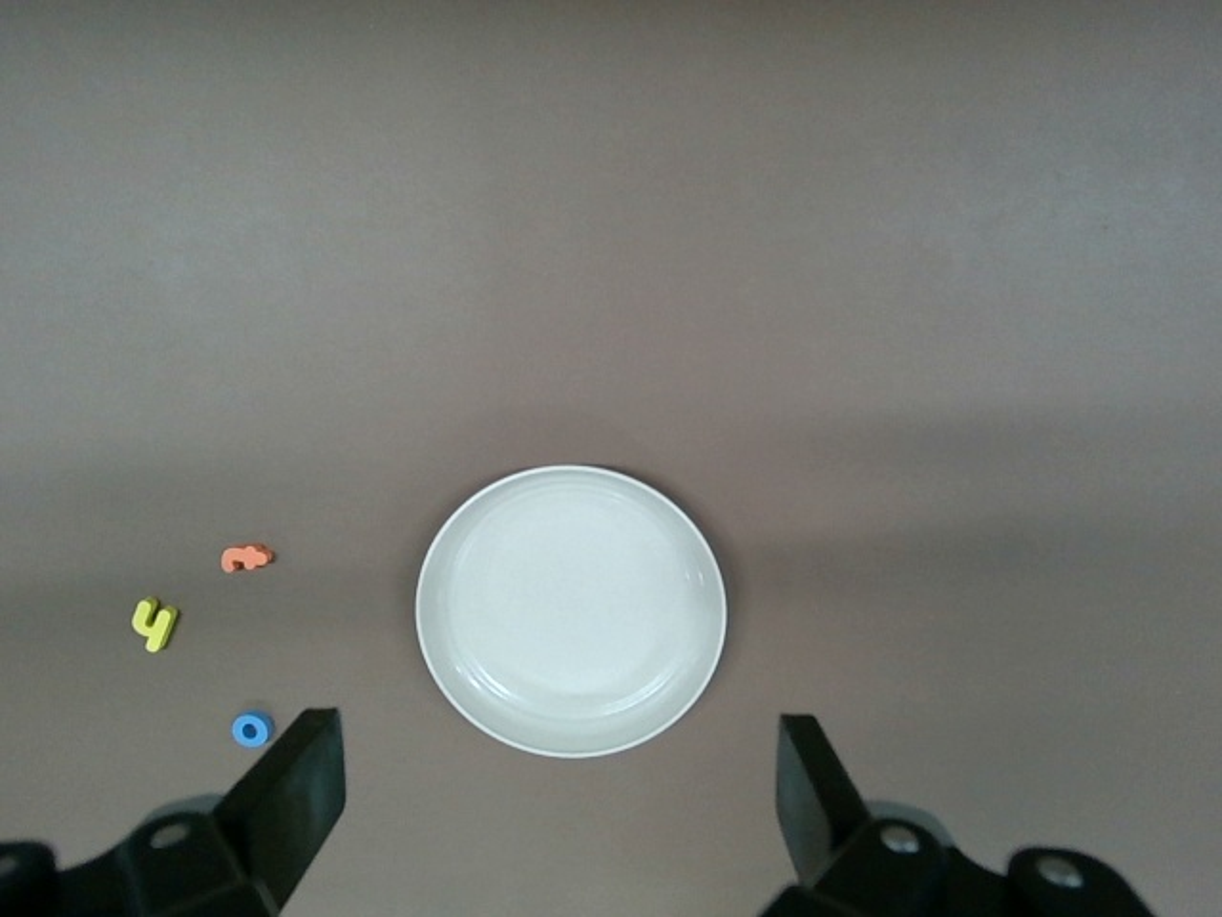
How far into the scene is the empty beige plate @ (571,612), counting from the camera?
Maybe 493 millimetres.
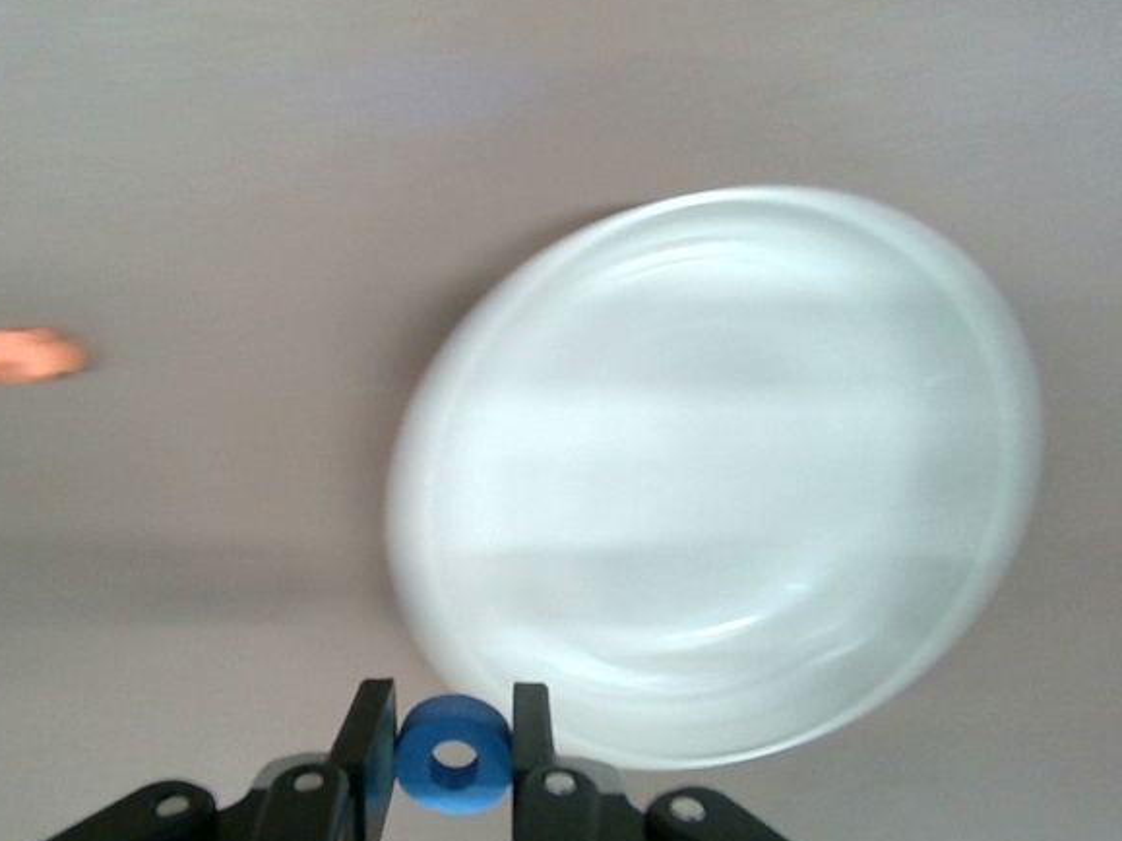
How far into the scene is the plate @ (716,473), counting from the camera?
Maybe 253 millimetres.
